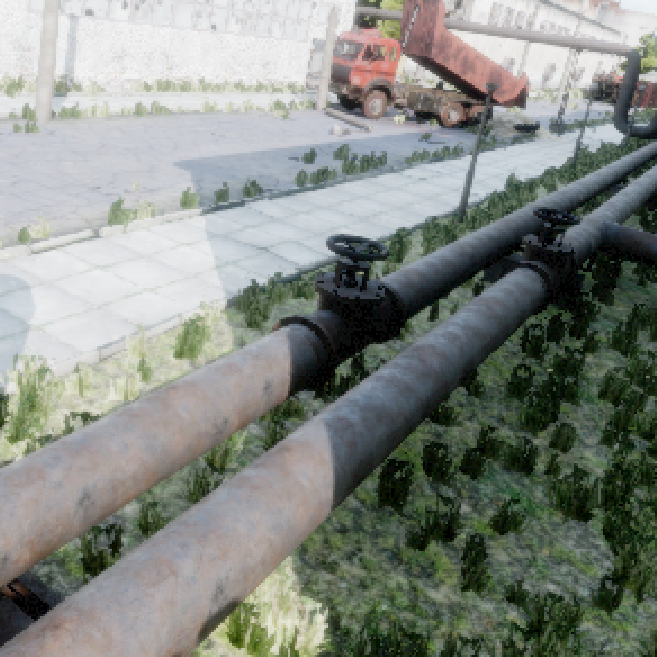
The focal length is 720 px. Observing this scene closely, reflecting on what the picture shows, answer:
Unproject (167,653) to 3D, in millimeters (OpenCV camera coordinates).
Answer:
(-802, 1526, 3756)

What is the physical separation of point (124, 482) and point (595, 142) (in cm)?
4055

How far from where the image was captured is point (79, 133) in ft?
62.1

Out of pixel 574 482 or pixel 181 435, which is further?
pixel 574 482

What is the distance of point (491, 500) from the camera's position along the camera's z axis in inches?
294

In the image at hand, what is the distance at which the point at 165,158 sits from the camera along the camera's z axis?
18027mm

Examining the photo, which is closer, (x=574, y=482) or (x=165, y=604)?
(x=165, y=604)

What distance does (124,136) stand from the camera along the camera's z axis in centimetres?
1971

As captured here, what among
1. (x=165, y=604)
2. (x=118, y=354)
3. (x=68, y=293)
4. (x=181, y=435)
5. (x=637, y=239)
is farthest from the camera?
(x=637, y=239)

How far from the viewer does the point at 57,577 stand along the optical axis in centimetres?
540

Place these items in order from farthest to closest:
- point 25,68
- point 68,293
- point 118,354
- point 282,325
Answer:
point 25,68
point 68,293
point 118,354
point 282,325

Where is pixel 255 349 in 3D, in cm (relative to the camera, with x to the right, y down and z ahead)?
(-66, 15, 634)

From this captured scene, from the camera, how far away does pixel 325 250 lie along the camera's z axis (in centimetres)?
1348

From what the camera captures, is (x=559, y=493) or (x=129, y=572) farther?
(x=559, y=493)

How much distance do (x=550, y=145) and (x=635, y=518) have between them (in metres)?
31.6

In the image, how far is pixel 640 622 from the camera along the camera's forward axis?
644 centimetres

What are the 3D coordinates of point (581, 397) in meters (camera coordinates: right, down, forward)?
(3.08, 0.75, 9.62)

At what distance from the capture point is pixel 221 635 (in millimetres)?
5320

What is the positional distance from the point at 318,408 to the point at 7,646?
5118 millimetres

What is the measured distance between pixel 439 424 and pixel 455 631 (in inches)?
115

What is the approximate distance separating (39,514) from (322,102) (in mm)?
30952

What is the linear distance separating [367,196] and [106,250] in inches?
336

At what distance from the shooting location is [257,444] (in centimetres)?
742
